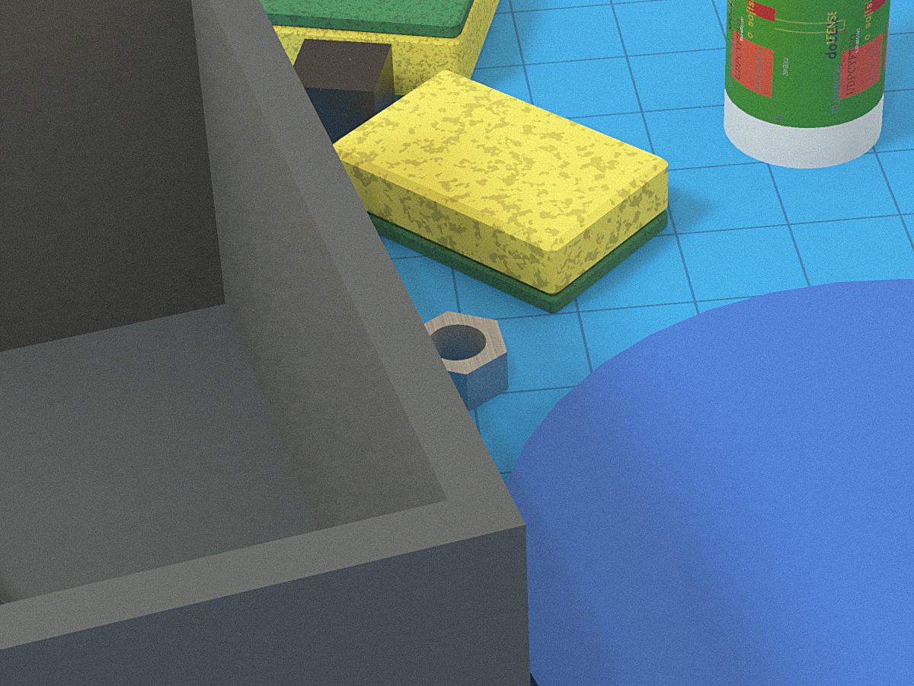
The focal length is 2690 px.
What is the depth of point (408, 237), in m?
0.807
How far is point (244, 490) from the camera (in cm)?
72.1
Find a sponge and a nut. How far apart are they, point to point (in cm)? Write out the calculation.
Sponge: at (504, 189), depth: about 79.0 cm
Nut: at (471, 355), depth: about 76.3 cm
Gap in the image plane: about 5.0 cm
Depth gap = 79.0 - 76.3 = 2.7 cm
Distance = sqrt(gap in the image plane^2 + depth gap^2) = sqrt(5.0^2 + 2.7^2) = 5.7 cm
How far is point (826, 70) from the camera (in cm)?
81.5
